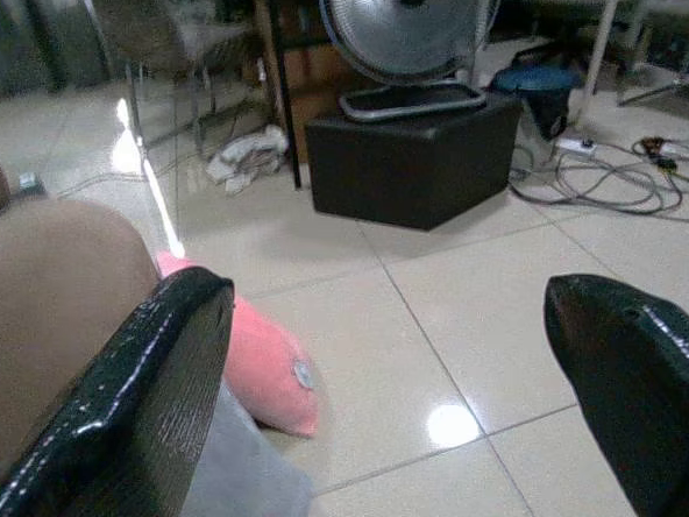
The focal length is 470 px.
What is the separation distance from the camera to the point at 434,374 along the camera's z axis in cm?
96.5

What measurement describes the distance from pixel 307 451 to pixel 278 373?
15.8 centimetres

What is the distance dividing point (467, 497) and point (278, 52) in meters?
1.189

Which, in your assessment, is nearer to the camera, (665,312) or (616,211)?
(665,312)

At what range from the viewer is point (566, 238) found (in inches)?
49.64

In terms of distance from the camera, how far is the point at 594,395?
0.275ft

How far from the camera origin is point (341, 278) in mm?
1200

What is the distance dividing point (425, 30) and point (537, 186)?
61.0 cm

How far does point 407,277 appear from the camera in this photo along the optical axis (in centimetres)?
118.6

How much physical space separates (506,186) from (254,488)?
1170mm

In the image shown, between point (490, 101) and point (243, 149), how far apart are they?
823mm

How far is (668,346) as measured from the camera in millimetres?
67

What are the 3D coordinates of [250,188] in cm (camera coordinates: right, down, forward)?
(-31.3, -23.5, 158.0)

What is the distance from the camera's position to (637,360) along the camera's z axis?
0.071 metres

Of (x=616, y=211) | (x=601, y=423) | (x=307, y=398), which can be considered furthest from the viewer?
(x=616, y=211)

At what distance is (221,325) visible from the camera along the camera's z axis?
96 millimetres

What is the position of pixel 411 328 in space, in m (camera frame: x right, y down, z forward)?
(0.151, 0.159, 1.058)

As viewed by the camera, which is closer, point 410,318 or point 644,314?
point 644,314

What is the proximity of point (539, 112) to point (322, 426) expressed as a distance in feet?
3.619

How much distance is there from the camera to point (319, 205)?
55.71 inches

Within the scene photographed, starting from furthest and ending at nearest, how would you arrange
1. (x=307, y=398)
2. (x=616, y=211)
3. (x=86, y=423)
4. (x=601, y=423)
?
(x=616, y=211) > (x=307, y=398) > (x=601, y=423) > (x=86, y=423)

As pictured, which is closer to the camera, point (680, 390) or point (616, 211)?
point (680, 390)

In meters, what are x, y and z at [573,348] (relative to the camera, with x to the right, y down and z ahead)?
(0.045, 0.018, 0.092)
